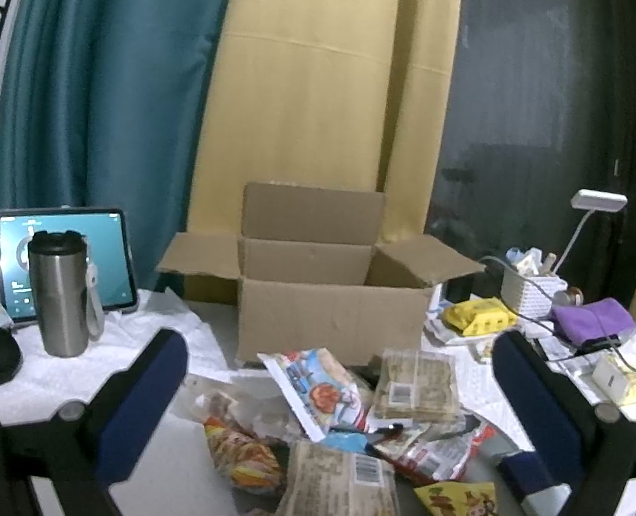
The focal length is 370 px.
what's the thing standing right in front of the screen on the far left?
It's a metallic travel mug with a black lid and a handle.

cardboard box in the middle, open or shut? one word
Open

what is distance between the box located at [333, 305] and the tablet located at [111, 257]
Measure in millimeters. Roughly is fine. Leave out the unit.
380

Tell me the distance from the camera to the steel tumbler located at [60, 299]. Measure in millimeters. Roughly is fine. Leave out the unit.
381

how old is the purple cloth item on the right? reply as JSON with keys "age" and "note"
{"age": null, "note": "can't tell the age from a photo"}

